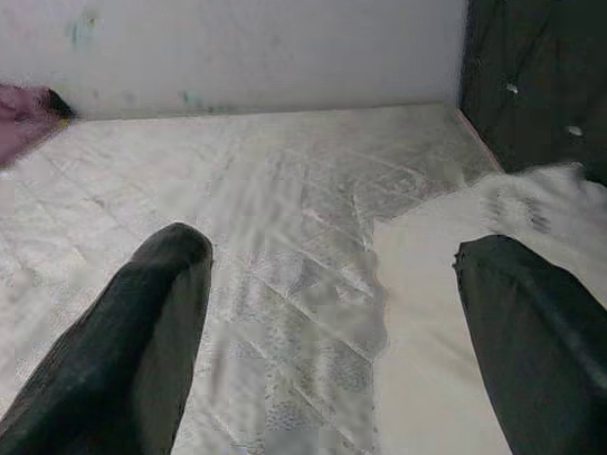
The surface at (x=484, y=22) or the surface at (x=395, y=226), farther from camera? -> the surface at (x=484, y=22)
closer to camera: the surface at (x=466, y=67) or the surface at (x=280, y=366)? -> the surface at (x=280, y=366)
Which one's further back, the surface at (x=233, y=357) or the surface at (x=480, y=335)? -> the surface at (x=233, y=357)
Along the viewing direction, how far away is the surface at (x=209, y=138), in mm? -> 1281 millimeters
What's the distance between the surface at (x=280, y=366) and the surface at (x=480, y=335), in mm? -> 521 millimeters
